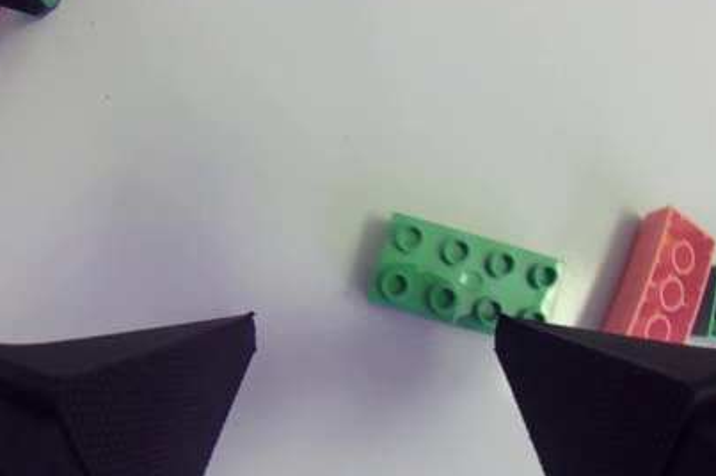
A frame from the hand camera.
1. Do you know how wide the long green brick at (x=466, y=270) is? Give it in inches.
About 1.2 in
2. Quick check: how far is the orange brick at (x=667, y=279) from the long green brick at (x=466, y=270)? Give it in inches.
About 3.2 in
